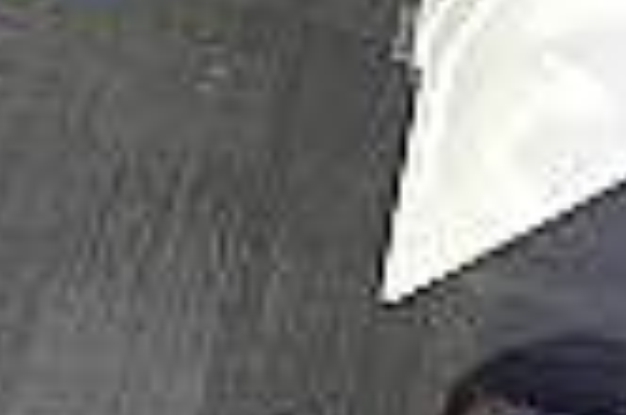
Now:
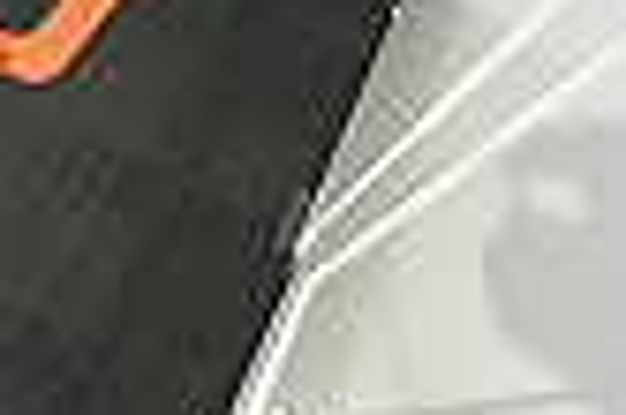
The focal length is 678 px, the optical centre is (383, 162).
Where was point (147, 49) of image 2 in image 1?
out of view
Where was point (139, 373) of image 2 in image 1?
[309, 186]
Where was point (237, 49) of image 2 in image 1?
out of view
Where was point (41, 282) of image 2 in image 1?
[204, 125]
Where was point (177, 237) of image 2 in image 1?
[307, 67]
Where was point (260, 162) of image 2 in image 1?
out of view
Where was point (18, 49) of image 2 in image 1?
out of view
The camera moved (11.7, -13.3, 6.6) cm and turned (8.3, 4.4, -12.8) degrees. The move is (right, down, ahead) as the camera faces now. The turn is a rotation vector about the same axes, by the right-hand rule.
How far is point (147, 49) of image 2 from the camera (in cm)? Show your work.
Match in image 1: out of view, so can't triangulate
Estimated depth ≈ 103.9 cm
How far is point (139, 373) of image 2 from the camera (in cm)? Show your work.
Match in image 1: (309, 186)
Lens distortion: small
Without the rotation = (309, 186) rotated by (-8.3, -4.4, 12.8) degrees = (240, 262)
Shift in y = 262 − 373 = -111 px
Pixels from centre = 262 − 162 = 100 px
Depth = (focal length × move down − pixels from centre × move ahead) / shift = (678 × (-13.3) − 100 × 6.6) / (-111) = (-9017.4 − 660) / (-111) = -9677.4 / (-111) = 87.2 cm
